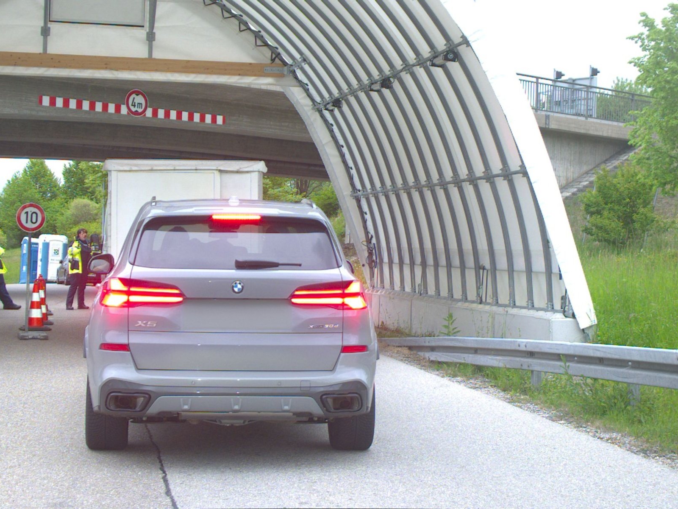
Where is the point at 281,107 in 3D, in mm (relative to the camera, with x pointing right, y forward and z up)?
(-1708, 42832, 4314)

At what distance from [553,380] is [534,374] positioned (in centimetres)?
75

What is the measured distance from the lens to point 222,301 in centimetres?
914

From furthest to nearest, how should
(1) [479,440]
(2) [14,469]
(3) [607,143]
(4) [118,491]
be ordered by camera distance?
1. (3) [607,143]
2. (1) [479,440]
3. (2) [14,469]
4. (4) [118,491]

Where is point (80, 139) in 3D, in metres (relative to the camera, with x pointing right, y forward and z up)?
(-7.98, 44.69, 3.53)

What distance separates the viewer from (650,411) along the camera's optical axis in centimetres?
1237

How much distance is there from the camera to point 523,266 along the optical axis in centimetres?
1975

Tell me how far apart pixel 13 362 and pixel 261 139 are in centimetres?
3251

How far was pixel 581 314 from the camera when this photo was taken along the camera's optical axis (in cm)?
1776

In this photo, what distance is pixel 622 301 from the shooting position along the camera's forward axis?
18.9 meters

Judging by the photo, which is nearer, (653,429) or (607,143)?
(653,429)

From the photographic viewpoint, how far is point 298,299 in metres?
9.23

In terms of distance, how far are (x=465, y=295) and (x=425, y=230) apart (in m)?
2.15

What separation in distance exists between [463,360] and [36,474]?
8958 millimetres

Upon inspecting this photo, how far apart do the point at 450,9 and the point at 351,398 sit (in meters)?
10.3

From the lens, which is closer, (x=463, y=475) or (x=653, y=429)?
(x=463, y=475)

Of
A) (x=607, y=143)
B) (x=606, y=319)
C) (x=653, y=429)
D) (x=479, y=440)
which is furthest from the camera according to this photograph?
(x=607, y=143)

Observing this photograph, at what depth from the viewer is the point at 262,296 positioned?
920 cm

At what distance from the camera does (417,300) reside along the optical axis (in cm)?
2411

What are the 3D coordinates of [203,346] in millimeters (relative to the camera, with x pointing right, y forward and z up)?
(-858, 9156, -576)

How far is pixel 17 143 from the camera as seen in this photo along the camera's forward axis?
48.6 metres

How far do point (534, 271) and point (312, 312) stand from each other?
10.7m

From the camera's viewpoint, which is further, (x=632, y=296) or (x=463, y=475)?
(x=632, y=296)
